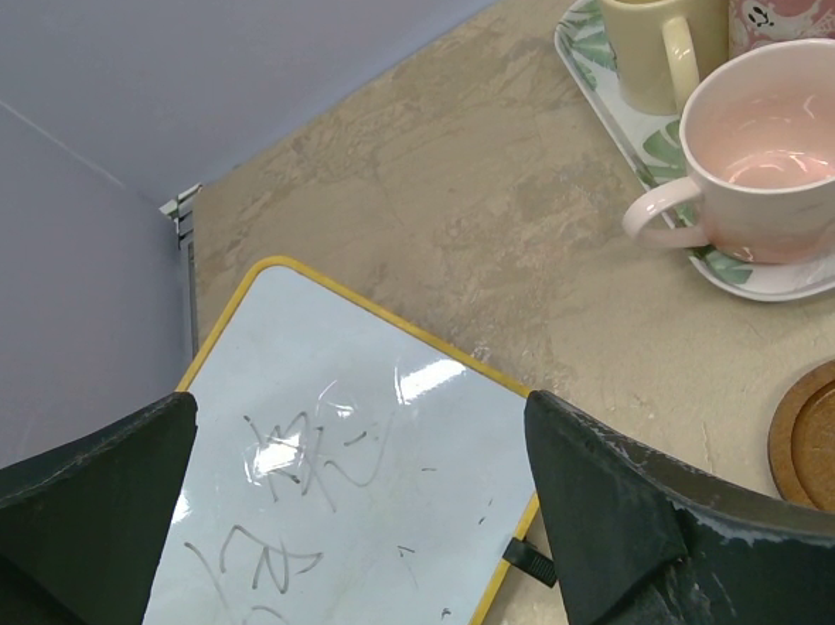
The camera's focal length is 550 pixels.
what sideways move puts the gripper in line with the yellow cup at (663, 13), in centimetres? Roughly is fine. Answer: 17 centimetres right
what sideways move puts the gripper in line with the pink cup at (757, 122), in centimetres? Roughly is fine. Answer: 22 centimetres right
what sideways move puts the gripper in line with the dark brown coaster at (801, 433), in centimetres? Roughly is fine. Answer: 22 centimetres right
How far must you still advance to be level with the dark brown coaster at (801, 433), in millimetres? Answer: 58 millimetres
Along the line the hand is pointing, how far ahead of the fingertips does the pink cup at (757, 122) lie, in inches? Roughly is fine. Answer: 8 inches
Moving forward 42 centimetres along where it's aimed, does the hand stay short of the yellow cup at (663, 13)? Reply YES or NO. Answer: NO
